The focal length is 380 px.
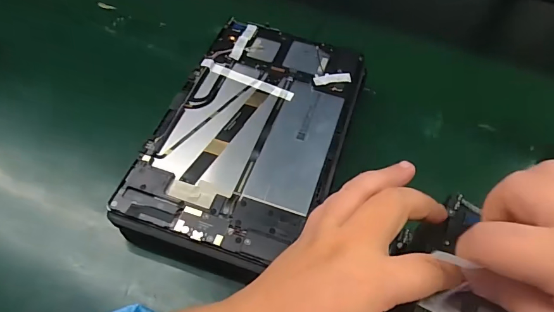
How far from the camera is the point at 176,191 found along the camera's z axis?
0.287 m

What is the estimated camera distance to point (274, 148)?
1.038 feet

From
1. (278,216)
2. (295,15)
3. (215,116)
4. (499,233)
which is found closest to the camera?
(499,233)

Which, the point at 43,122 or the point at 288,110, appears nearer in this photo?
the point at 288,110

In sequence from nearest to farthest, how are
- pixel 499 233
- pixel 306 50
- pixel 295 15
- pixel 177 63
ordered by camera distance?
1. pixel 499 233
2. pixel 306 50
3. pixel 177 63
4. pixel 295 15

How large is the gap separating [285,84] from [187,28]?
177 mm

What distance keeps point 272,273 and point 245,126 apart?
0.503 feet

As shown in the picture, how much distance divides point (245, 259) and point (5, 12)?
0.525m

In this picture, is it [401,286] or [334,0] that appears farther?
[334,0]

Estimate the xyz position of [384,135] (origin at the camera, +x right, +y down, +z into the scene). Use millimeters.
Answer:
(104, -20, 370)

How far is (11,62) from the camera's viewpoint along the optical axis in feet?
1.604

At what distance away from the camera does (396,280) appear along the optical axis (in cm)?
17.8

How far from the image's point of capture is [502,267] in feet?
0.526

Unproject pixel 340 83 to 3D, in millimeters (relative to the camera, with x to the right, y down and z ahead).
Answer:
(60, -68, 359)

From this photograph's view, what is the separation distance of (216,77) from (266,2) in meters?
0.218

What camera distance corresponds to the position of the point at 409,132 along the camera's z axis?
0.376 meters

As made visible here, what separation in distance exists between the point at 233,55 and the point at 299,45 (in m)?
0.068

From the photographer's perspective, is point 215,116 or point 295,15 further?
point 295,15

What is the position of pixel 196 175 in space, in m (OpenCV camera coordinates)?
(-0.063, 0.015, 0.298)

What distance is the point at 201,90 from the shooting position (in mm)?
349

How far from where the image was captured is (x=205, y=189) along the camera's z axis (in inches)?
11.41

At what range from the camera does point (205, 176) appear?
11.71 inches

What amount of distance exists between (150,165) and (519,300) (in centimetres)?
25.2
